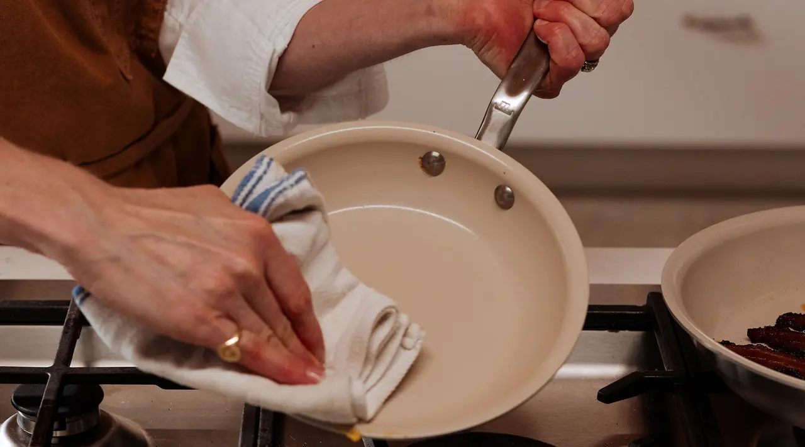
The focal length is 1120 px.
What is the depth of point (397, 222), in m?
0.910
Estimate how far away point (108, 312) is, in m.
0.708
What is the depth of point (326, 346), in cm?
75.4
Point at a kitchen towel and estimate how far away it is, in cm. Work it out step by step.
Pixel: (336, 306)
Edges: (75, 301), (423, 332)
Size in pixels = √((423 − 75)² + (332 − 301)²) = 349 px
Physical size ≈ 23.5 cm
Distance = focal length × physical size ÷ size in pixels = 1120 × 23.5 ÷ 349 = 75.4 cm
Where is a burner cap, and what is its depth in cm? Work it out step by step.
Pixel: (66, 401)
Edges: (11, 400), (102, 398)
Size in pixels = √((102 − 11)² + (400 − 398)²) = 91 px
Physical size ≈ 6.8 cm
Distance = focal length × physical size ÷ size in pixels = 1120 × 6.8 ÷ 91 = 83.7 cm
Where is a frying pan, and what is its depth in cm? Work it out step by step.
Pixel: (454, 254)
Edges: (399, 122), (509, 409)
Size in pixels = √((509 − 399)² + (409 − 122)²) = 307 px
Physical size ≈ 23.9 cm
Distance = focal length × physical size ÷ size in pixels = 1120 × 23.9 ÷ 307 = 87.2 cm
